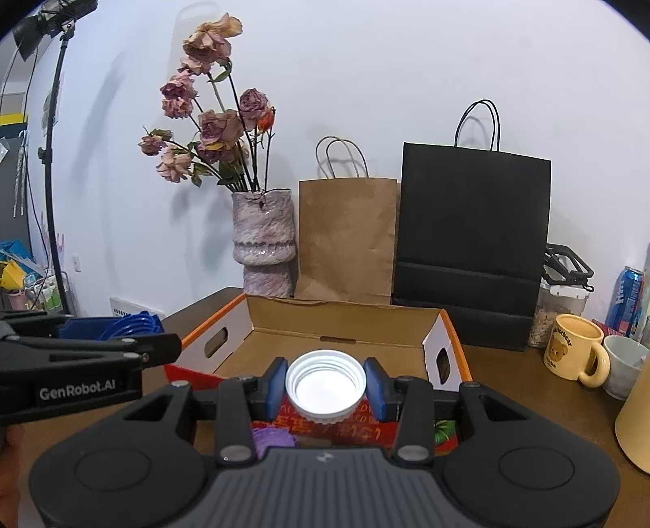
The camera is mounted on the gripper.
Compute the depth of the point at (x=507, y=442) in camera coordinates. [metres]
0.052 metres
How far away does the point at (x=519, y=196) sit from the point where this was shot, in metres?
0.385 metres
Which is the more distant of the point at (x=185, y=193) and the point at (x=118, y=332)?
the point at (x=185, y=193)
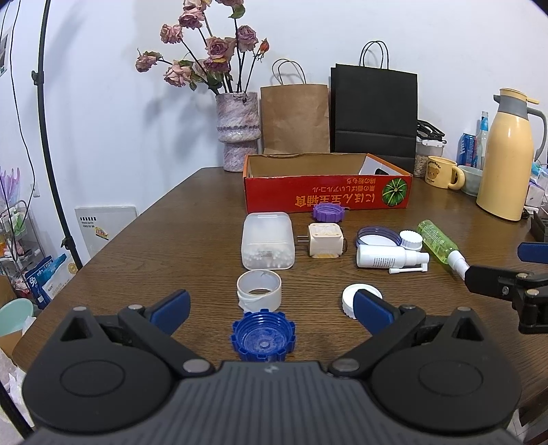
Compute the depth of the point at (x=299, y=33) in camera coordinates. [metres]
0.641 metres
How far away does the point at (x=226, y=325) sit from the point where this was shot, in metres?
0.234 metres
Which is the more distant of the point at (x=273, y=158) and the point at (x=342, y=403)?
the point at (x=273, y=158)
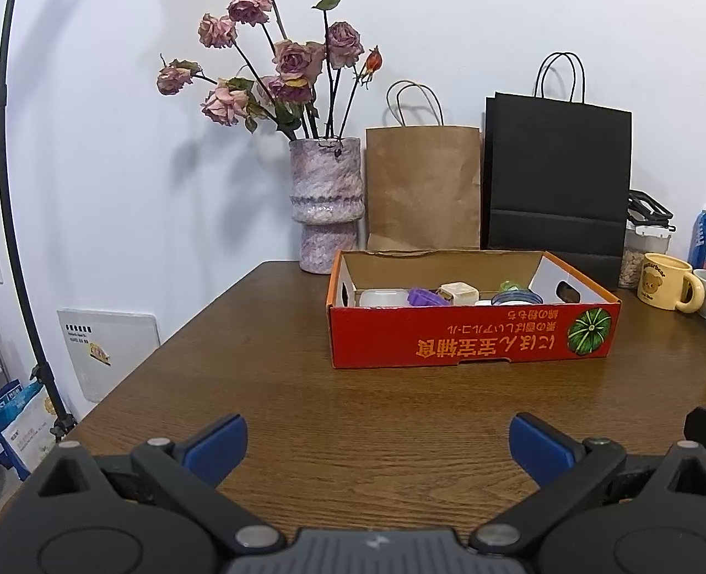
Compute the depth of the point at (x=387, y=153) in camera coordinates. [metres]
0.722 metres
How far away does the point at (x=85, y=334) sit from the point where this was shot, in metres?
1.061 metres
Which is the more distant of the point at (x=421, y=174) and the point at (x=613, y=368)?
the point at (x=421, y=174)
